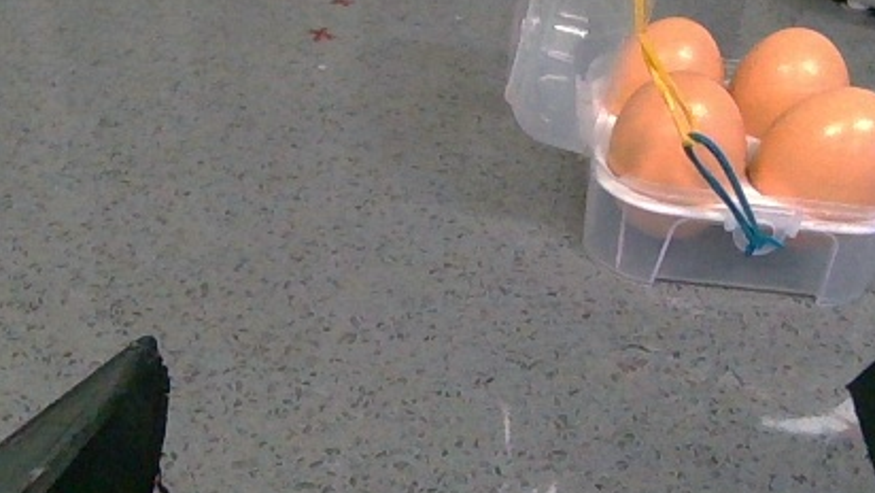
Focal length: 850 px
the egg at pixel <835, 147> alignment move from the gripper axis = 10.9 centimeters to the right, 4.4 centimeters down
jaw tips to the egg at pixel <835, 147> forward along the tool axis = 14.4 centimeters
